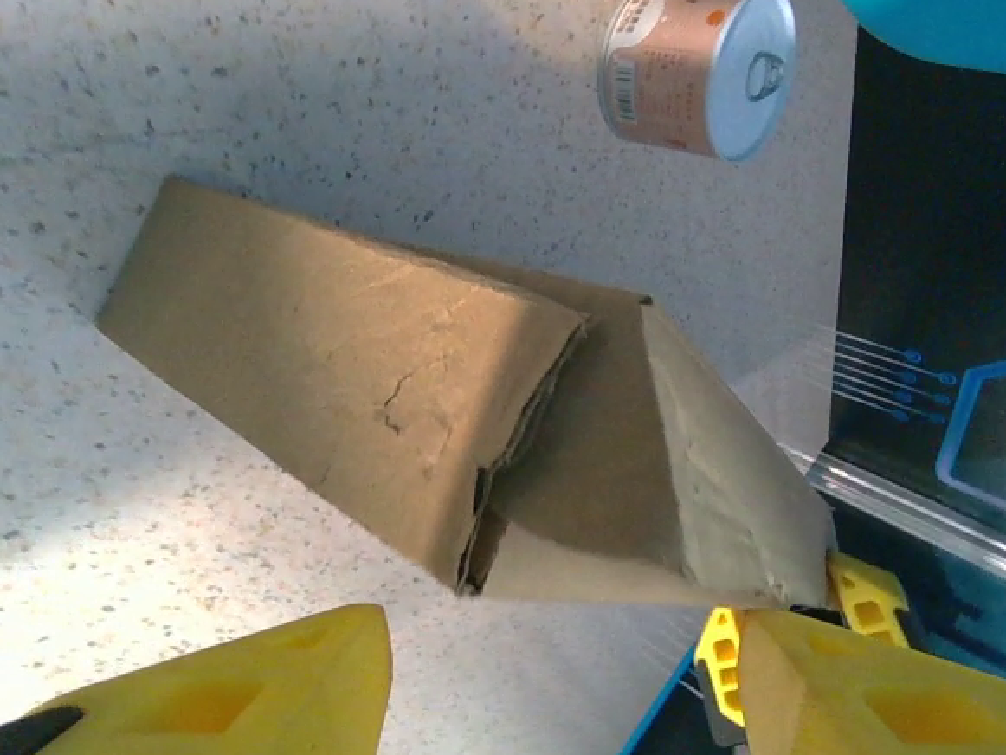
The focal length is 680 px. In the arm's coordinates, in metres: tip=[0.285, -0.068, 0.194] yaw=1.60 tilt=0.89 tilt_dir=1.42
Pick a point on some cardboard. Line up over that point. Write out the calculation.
Cardboard: pixel (522, 426)
Where the gripper would land: (72, 279)
Offset right in the picture ≈ 0.022 m
Offset up in the picture ≈ 0.011 m (measured in the arm's xy plane; from this camera angle, the point appears below the landing spot)
Picture right, in the arm's axes = (cos(yaw), sin(yaw)) = (cos(1.60), sin(1.60)) = (-0.029, 1.000)
Picture up, in the arm's axes = (-sin(yaw), cos(yaw)) = (-1.000, -0.029)
Move = offset right * picture right + offset up * picture up = 0.022 * (-0.029, 1.000) + 0.011 * (-1.000, -0.029) = (-0.012, 0.022) m
Goal = tip + move = (0.285, -0.068) + (-0.012, 0.022) = (0.273, -0.046) m
Distance to move = sqrt((-0.012)^2 + 0.022^2) = 0.025 m
Already lined up (within 0.02 m)? 0.025 >= 0.02, so no
